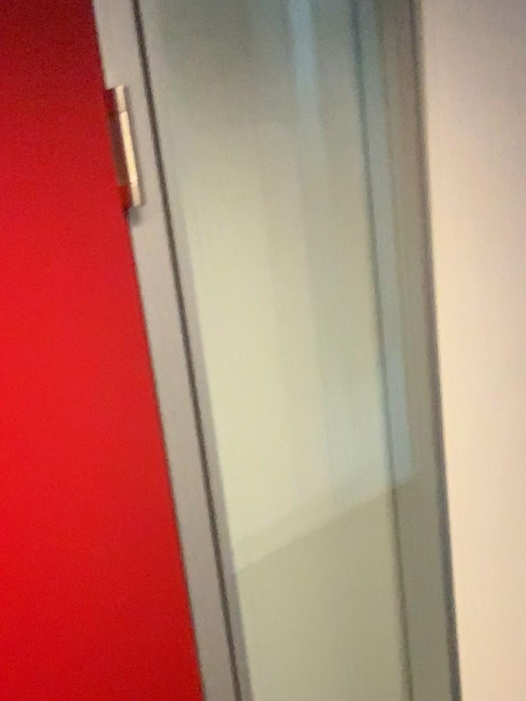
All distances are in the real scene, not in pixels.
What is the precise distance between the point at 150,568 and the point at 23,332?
1.09 feet

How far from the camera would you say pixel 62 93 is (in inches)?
42.5

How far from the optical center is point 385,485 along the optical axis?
166 cm

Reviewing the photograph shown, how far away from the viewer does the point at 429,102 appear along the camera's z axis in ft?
4.85

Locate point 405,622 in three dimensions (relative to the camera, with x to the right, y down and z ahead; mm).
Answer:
(237, 452, 1698)

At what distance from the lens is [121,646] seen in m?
1.20

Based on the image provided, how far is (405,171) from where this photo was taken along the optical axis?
1.52 m

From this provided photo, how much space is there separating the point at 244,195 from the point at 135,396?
1.15 feet

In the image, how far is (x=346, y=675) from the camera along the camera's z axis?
5.48 feet

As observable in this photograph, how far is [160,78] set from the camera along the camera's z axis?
1.17 metres

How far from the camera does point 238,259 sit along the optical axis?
1.40 m

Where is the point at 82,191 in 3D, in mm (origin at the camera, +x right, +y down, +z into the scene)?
(-188, -165, 1103)

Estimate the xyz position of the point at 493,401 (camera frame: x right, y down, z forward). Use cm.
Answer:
(38, 8, 168)

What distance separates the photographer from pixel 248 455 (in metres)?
1.44

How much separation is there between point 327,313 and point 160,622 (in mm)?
532
